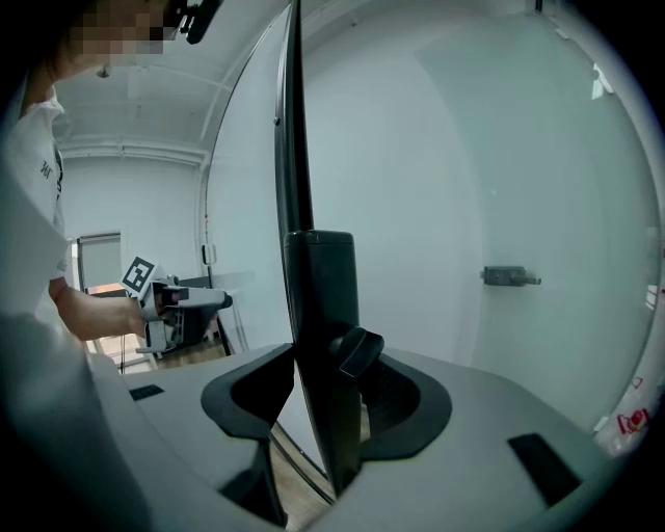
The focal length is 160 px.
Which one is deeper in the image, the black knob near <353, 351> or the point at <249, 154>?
point at <249, 154>
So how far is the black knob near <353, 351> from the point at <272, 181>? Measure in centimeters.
44.9
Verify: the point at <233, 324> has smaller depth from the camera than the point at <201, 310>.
Nope.
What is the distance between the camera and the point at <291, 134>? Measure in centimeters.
8.1
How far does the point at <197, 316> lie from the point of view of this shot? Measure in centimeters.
21.3
